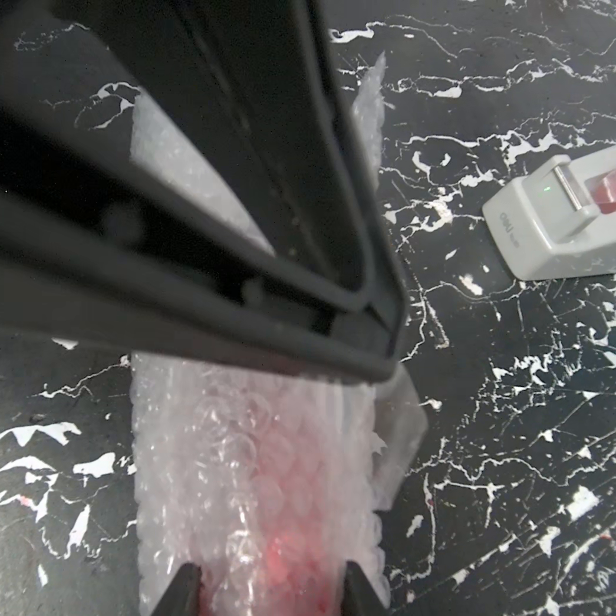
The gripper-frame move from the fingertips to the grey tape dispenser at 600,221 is 175 mm to the right, 54 mm up and 160 mm forward.
